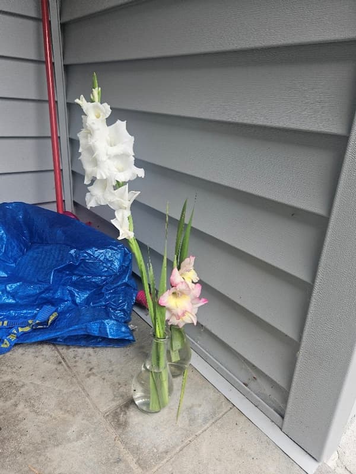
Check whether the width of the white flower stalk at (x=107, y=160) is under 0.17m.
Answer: Yes.
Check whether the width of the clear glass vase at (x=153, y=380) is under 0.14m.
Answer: Yes.
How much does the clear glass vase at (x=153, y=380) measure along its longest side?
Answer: close to 0.21m
